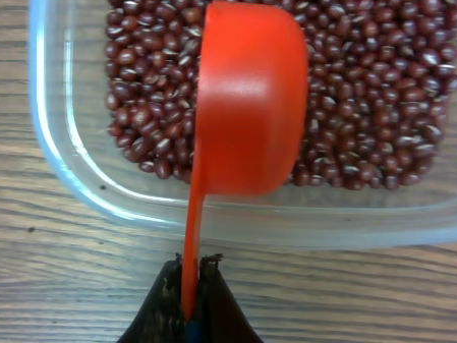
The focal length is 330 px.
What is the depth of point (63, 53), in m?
0.170
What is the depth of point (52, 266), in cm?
17.8
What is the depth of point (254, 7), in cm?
10.3
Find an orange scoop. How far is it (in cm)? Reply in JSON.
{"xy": [252, 89], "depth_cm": 9.0}
